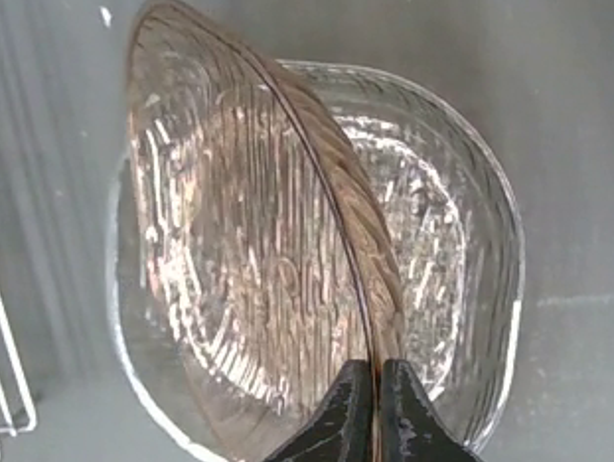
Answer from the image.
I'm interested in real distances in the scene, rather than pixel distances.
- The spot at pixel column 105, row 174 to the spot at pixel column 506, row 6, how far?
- about 15.7 cm
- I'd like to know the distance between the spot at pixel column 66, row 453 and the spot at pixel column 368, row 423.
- about 25.8 cm
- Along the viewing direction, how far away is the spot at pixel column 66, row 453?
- about 33.3 cm
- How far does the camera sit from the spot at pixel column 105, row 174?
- about 29.9 cm
